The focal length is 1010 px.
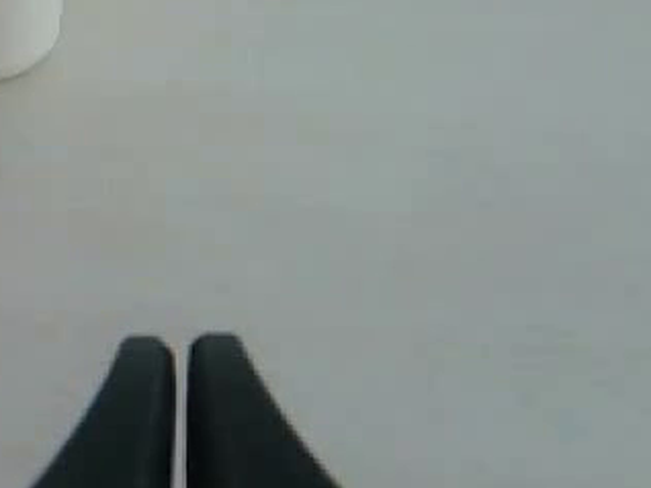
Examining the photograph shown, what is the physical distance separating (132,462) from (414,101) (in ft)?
1.41

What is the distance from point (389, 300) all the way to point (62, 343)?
125 millimetres

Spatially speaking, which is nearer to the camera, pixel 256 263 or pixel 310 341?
pixel 310 341

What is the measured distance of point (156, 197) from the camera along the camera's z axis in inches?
16.46

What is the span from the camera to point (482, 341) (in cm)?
38.7

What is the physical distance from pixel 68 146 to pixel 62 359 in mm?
123

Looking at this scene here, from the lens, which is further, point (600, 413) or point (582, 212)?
point (582, 212)

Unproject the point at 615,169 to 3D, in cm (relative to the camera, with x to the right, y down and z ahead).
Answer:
(13.1, -3.5, 48.4)

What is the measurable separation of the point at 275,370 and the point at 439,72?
0.23m

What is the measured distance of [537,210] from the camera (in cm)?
45.2

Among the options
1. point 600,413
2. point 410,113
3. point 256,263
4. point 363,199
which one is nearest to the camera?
point 600,413

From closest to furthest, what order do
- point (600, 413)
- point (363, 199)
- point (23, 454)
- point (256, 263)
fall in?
point (23, 454)
point (600, 413)
point (256, 263)
point (363, 199)

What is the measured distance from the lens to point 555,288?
0.42 m

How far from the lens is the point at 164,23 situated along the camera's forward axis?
0.53m

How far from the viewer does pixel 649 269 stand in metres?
0.43

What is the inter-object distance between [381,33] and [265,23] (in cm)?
6.4

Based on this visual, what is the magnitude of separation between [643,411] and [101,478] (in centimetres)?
31.9

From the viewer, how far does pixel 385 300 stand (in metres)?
0.40

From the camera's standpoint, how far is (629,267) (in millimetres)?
432

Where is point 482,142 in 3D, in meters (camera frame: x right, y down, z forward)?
(0.073, -0.048, 0.485)

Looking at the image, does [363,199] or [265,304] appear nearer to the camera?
[265,304]

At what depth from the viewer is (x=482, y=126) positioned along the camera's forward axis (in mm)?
496

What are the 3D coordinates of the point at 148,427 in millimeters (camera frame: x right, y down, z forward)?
(-16, 17, 94)
